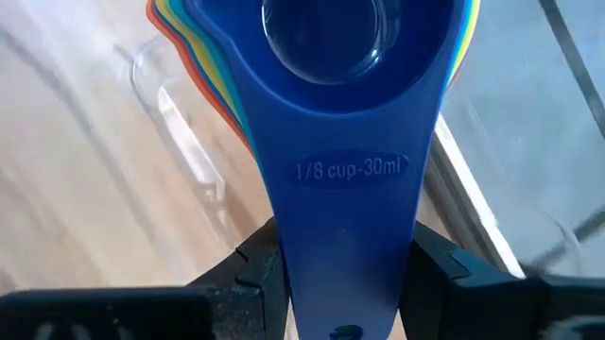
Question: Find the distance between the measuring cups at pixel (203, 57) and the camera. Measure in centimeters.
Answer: 6.5 cm

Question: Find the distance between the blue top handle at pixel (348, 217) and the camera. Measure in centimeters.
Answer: 7.5 cm

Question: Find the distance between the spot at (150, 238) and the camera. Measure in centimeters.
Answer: 21.1 cm

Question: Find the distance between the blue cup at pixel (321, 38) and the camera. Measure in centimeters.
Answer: 6.6 cm

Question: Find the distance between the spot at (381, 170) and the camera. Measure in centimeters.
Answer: 7.1 cm

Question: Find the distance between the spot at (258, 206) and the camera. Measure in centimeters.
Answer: 22.6 cm

